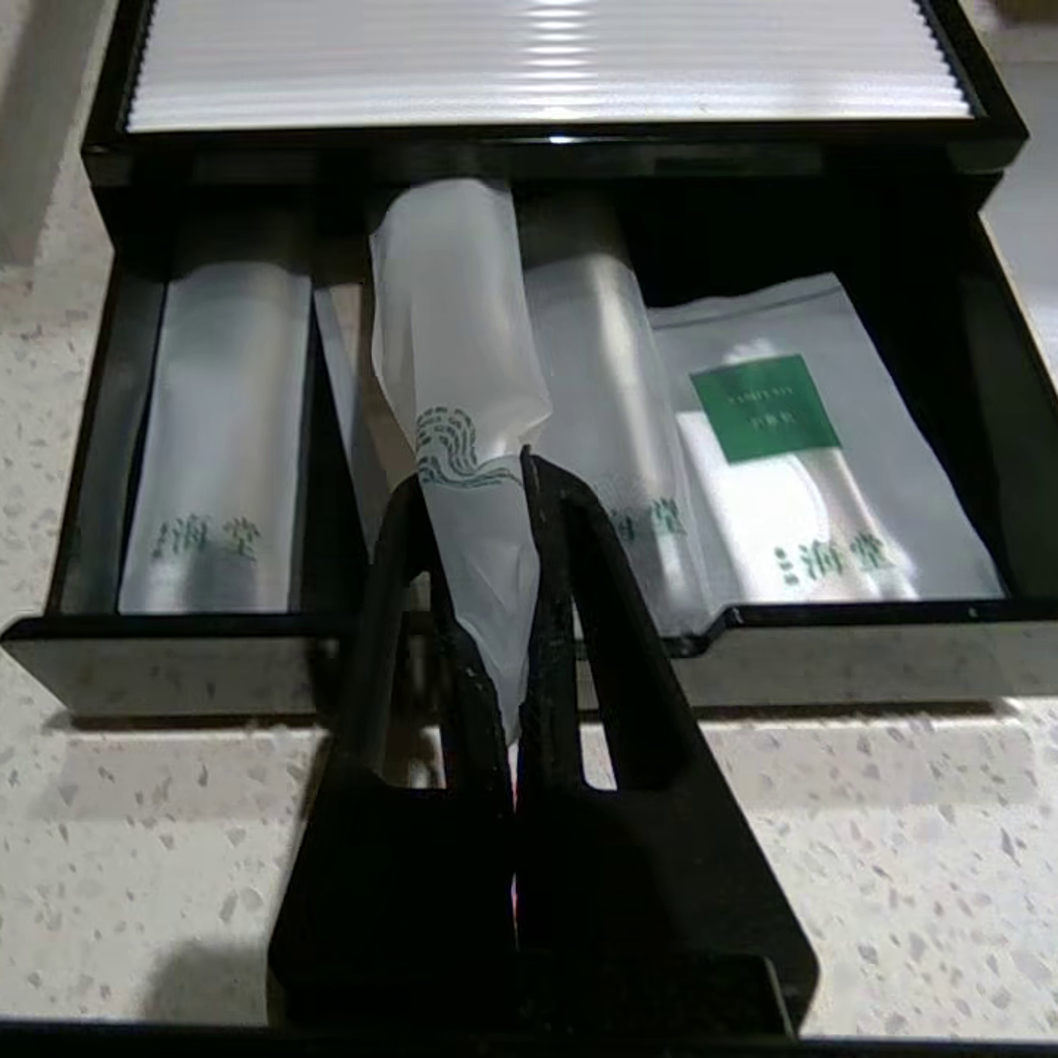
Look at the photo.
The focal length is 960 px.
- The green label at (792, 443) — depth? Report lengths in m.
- It's roughly 0.223 metres from the lens.
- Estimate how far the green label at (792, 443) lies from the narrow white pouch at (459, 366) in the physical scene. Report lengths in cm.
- Roughly 10.7 centimetres in a straight line.
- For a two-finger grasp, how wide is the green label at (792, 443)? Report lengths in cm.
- Best guess: 2.8 centimetres.
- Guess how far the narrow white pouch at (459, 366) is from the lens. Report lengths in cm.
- The camera is 15.4 centimetres from the narrow white pouch at (459, 366).
